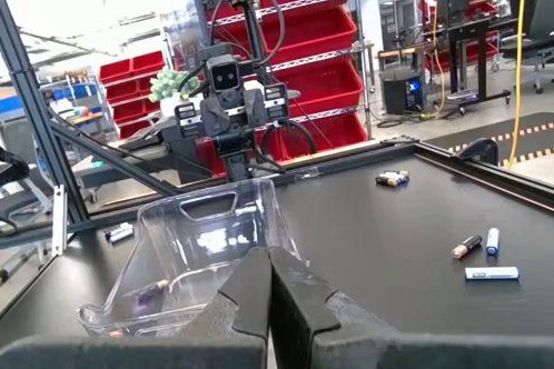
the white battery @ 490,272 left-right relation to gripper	right
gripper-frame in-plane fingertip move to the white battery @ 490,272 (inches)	9.6 to the right; 5.1 down
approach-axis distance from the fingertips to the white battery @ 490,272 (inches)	8.3
